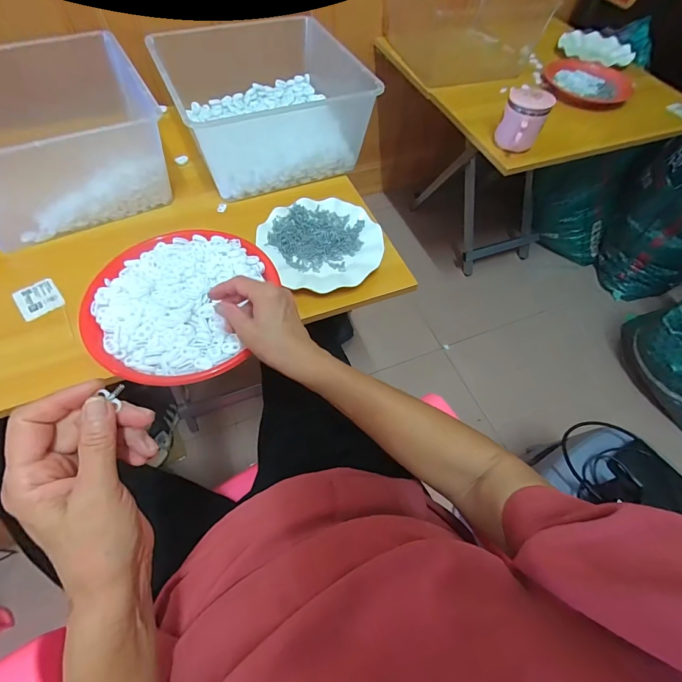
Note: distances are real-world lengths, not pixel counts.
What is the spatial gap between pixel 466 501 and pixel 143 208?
1.935 ft

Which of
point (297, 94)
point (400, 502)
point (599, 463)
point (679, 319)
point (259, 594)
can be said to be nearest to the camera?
point (259, 594)

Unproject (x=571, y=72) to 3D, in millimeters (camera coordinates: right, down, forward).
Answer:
(536, -624, 875)

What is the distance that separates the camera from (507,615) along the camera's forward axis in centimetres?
20.5

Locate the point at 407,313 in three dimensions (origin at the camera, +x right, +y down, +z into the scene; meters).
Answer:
(0.179, -0.073, 1.017)

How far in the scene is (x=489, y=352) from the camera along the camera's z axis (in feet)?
3.339

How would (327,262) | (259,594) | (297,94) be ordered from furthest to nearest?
1. (297,94)
2. (327,262)
3. (259,594)

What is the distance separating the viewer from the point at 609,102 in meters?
0.875

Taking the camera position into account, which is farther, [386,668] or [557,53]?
[557,53]

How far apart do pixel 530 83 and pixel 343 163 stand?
573 mm

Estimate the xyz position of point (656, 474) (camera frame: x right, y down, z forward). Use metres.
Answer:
(0.472, 0.201, 0.564)

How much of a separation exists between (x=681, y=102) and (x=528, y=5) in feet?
1.356

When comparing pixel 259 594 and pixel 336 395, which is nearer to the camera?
pixel 259 594

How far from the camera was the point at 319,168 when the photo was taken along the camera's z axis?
0.624 m

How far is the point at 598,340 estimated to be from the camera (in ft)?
3.341

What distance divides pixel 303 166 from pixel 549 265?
0.859 m

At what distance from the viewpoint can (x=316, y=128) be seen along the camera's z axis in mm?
627

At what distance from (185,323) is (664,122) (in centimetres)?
116.8

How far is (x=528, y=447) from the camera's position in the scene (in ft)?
3.011

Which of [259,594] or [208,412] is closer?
[259,594]

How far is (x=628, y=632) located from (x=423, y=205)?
1.233 meters

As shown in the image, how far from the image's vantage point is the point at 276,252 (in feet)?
1.758

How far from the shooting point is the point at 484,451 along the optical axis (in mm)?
335
